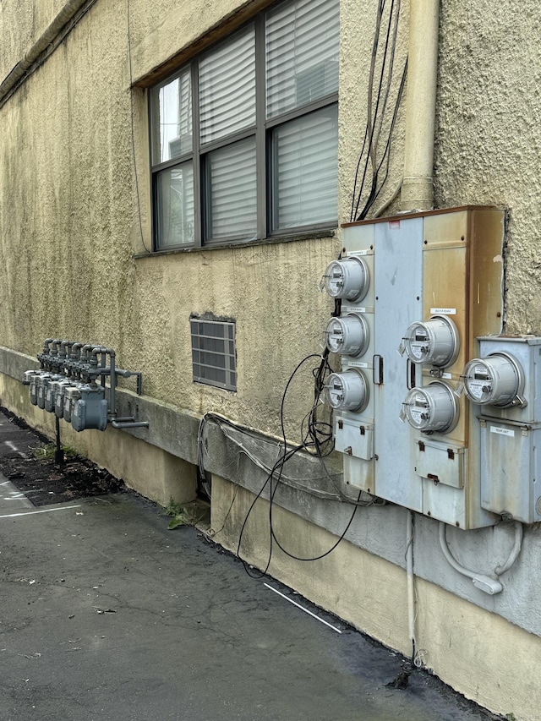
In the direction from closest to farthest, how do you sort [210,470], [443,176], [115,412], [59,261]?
[443,176] < [210,470] < [115,412] < [59,261]

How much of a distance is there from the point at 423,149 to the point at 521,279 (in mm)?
817

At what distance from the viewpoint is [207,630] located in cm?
449

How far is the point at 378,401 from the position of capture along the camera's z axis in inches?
147

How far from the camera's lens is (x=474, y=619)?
353 cm

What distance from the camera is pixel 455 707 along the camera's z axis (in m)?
3.57

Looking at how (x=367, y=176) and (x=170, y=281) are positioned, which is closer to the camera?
(x=367, y=176)

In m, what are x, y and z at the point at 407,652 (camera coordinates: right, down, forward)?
(0.74, 1.58, 3.99)

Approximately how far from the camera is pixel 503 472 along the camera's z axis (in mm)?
3080

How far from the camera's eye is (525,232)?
10.3 ft

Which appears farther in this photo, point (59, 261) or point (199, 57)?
point (59, 261)

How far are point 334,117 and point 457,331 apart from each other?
1.96m

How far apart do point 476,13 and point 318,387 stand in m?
2.13

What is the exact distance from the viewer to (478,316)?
316cm

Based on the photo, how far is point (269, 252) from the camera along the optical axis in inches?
193

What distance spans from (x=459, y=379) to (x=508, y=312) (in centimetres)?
38

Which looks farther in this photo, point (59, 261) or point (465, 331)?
point (59, 261)

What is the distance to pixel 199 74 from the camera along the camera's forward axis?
239 inches

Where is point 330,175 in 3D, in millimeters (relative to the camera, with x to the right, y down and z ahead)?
(379, -1161, 4605)

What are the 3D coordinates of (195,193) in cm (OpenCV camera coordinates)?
(-63, -140, 616)

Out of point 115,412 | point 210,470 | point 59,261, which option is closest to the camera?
point 210,470

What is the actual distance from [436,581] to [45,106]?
829 cm

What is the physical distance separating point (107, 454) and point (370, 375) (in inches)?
201
